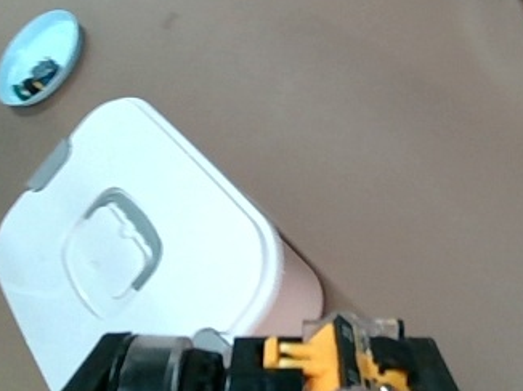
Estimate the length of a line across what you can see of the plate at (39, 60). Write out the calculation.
True span ~ 18.6 cm
Edge pixels: (5, 103), (72, 15)
Apparent span = sqrt((72 - 5)**2 + (103 - 15)**2) = 111 px
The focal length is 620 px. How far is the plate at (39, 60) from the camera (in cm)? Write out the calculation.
Depth = focal length * true span / apparent span = 620 * 18.6 / 111 = 103.9 cm
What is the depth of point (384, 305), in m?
0.587
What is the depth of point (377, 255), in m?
0.614
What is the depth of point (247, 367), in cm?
13.2
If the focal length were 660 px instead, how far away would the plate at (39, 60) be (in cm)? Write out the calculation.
Depth = focal length * true span / apparent span = 660 * 18.6 / 111 = 110.6 cm
